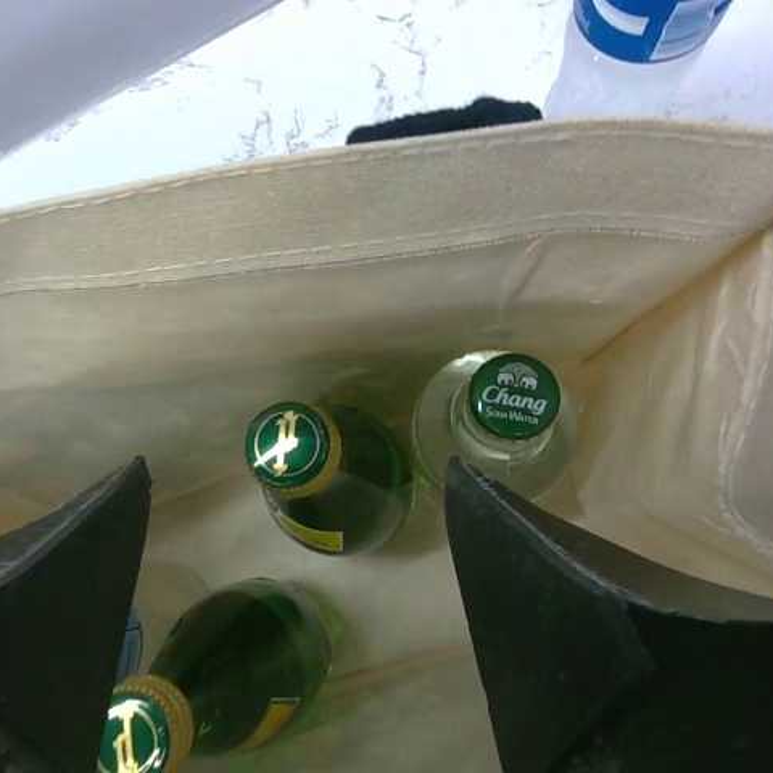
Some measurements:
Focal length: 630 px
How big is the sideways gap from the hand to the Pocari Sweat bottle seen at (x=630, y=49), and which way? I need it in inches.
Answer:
5.9 in to the right.
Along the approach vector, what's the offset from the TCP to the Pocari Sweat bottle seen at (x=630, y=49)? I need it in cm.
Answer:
Approximately 21.6 cm.
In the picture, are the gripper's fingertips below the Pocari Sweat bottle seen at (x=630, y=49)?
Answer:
Yes.
